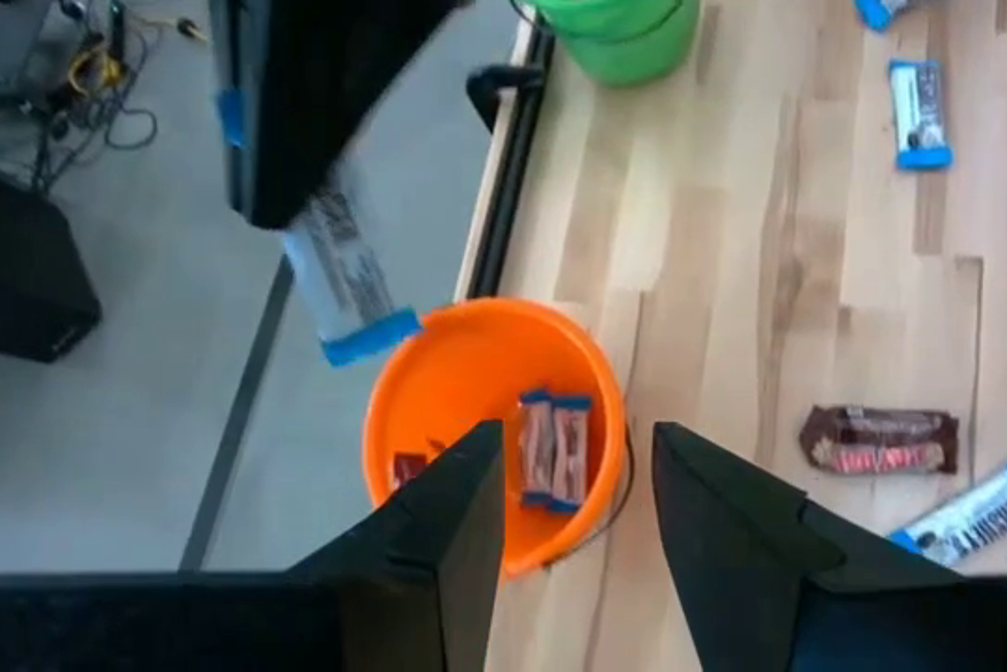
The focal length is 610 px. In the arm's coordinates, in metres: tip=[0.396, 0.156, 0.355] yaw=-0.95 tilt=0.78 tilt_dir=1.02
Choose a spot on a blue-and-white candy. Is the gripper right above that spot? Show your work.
Blue-and-white candy: at (345, 280)
Where the gripper would land: (724, 536)
Offset right in the picture ≈ -0.082 m
Offset up in the picture ≈ 0.062 m
Picture right, in the arm's axes = (cos(yaw), sin(yaw)) = (cos(-0.95), sin(-0.95)) = (0.582, -0.813)
Picture up, in the arm's axes = (-sin(yaw), cos(yaw)) = (0.813, 0.582)
Move = offset right × picture right + offset up × picture up = -0.082 × (0.582, -0.813) + 0.062 × (0.813, 0.582) = (0.003, 0.103) m
Goal = tip + move = (0.396, 0.156) + (0.003, 0.103) = (0.399, 0.259) m
Length of the move = √(0.003² + 0.103²) = 0.103 m
Lined up (within 0.02 m)? 0.103 ≥ 0.02, so no
